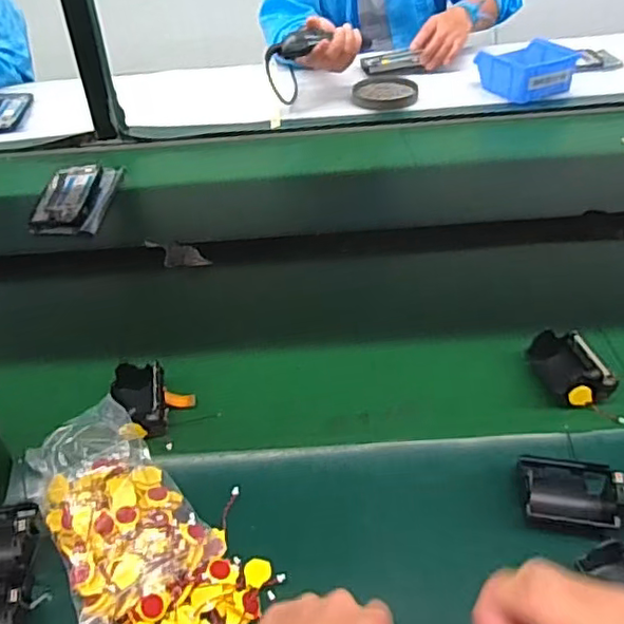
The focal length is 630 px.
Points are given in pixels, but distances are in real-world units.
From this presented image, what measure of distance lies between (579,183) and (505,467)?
0.590m

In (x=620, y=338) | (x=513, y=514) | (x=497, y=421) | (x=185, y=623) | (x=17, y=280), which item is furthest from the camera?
(x=620, y=338)

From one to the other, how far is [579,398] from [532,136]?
1.881ft

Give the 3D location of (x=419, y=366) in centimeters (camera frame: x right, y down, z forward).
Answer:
(10.7, 5.5, 64.6)

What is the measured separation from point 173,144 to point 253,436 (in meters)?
0.639

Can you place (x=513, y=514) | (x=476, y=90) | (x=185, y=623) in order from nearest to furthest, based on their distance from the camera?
(x=185, y=623) → (x=513, y=514) → (x=476, y=90)

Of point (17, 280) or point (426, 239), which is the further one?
point (426, 239)

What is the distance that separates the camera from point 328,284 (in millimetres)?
825

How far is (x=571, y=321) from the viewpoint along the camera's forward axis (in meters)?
0.858

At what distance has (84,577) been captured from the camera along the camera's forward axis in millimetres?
458

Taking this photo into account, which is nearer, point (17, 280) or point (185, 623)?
point (185, 623)

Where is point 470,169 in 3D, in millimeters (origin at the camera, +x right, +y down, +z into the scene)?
(240, -218, 981)

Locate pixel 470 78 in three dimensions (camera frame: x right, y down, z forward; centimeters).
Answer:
(28.3, -42.1, 115.0)

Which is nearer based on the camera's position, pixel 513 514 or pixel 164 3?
pixel 513 514

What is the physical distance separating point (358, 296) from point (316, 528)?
393 mm

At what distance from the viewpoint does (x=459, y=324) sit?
0.864 metres

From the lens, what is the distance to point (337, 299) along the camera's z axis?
83.0 centimetres

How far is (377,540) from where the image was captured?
492 millimetres

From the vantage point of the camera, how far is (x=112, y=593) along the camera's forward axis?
45.0 cm

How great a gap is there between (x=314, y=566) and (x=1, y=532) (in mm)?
259

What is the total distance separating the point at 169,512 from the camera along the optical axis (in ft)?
1.619

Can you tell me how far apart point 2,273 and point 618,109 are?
98.9 centimetres

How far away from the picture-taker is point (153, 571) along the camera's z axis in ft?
1.508
